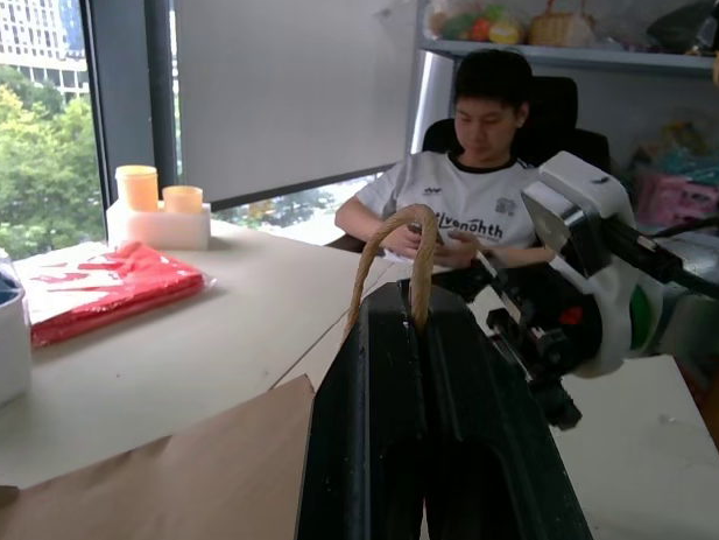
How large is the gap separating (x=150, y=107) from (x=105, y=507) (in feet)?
3.05

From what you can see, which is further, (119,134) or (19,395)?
(119,134)

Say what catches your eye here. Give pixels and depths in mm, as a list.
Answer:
- bag handle [422, 275]: 79 mm

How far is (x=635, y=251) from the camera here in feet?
0.68

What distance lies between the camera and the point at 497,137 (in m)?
1.02

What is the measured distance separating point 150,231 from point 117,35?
22.45 inches

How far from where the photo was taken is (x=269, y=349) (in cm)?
48.2

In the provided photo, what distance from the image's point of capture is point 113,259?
58.9 centimetres

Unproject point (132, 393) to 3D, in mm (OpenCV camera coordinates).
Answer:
(-197, 107, 394)

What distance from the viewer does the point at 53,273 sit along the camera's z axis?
1.729 ft

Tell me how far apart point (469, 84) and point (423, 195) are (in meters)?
0.27

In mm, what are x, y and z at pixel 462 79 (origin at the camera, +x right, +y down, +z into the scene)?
(222, -413, 993)

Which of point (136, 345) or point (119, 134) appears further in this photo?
point (119, 134)

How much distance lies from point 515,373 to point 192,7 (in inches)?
44.86

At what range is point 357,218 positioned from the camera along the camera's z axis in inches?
46.31

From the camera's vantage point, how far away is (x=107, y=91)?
1015 mm

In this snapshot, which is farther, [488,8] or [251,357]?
[488,8]

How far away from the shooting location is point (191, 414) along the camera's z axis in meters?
0.38
